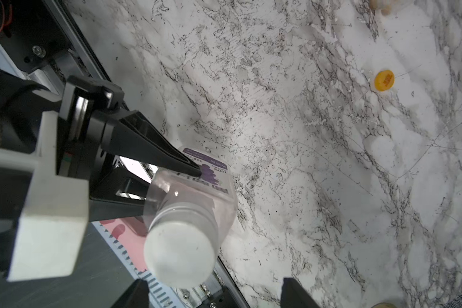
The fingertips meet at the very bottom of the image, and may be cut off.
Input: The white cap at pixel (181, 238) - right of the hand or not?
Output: No
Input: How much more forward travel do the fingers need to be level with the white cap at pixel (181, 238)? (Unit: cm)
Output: Around 1.9cm
